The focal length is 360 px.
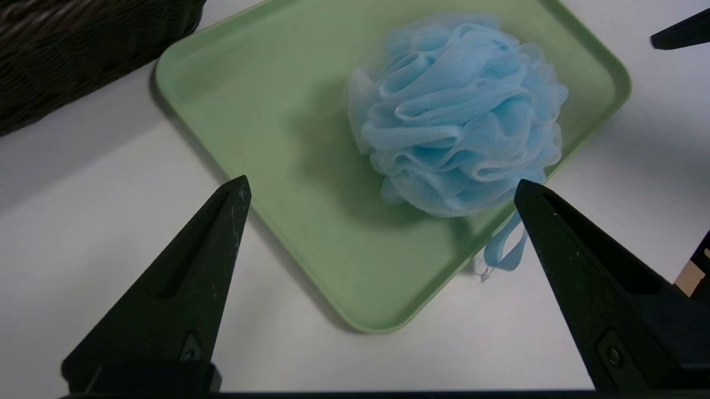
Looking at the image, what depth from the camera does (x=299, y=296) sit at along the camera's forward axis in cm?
24.5

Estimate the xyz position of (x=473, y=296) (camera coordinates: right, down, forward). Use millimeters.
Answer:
(90, 71, 268)

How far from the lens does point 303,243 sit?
25.5 centimetres

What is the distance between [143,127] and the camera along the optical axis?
261mm

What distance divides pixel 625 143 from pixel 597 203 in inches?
3.18

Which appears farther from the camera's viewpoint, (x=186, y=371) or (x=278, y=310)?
(x=278, y=310)

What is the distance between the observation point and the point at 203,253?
0.09 m

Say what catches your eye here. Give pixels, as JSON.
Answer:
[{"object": "blue mesh bath puff", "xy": [460, 110]}]

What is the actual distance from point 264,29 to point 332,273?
21.5 cm

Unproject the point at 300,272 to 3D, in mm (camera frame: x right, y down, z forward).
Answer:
(-38, 50, 250)

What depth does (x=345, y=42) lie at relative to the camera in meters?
0.32

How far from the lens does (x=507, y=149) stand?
184 millimetres

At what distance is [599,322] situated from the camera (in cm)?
8.2

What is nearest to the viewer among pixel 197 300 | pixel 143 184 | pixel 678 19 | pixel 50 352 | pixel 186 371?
pixel 186 371

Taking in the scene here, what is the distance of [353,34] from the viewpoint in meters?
0.32

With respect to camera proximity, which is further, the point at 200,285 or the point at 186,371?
the point at 200,285

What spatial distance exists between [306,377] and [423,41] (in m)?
0.22

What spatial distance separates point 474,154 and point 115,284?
0.765ft
